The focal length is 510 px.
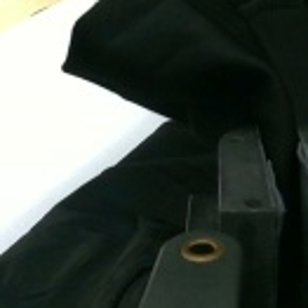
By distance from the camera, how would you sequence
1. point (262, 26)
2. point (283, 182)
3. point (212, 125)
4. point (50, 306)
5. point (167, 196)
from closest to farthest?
1. point (283, 182)
2. point (212, 125)
3. point (262, 26)
4. point (50, 306)
5. point (167, 196)

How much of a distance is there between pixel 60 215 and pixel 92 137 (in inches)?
2.42

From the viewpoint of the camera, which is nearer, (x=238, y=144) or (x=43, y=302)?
(x=238, y=144)

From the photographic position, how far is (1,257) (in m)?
0.264

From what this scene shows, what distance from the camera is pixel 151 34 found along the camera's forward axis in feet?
0.394

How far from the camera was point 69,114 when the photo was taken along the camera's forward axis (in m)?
0.339

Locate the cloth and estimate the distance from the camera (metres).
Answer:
(207,38), 0.115 metres

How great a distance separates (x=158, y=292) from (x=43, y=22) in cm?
40.0

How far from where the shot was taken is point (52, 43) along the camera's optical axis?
40.6 cm

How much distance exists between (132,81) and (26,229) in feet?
0.538

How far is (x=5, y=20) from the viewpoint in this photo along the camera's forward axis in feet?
1.572

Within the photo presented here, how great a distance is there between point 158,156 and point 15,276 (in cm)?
9.6

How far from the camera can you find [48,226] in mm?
272

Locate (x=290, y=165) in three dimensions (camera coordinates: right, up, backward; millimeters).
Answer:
(29, -3, -106)

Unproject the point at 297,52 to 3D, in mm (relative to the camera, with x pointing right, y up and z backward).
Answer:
(47, 33, -160)

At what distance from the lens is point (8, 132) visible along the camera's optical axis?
0.334 metres

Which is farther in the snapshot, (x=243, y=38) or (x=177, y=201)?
(x=177, y=201)

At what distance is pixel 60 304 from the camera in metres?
0.240
